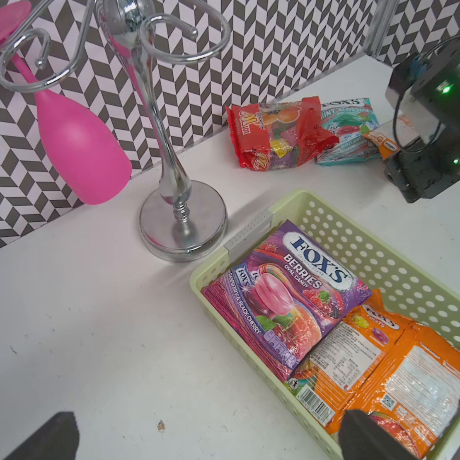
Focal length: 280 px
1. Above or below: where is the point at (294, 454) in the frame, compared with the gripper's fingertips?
In the frame, the point at (294, 454) is below the gripper's fingertips.
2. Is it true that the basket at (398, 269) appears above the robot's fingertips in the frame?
Yes.
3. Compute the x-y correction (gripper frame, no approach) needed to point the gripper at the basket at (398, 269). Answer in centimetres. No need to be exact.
It's 24cm right and 7cm down.
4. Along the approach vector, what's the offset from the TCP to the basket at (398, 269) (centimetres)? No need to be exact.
It's 23cm.
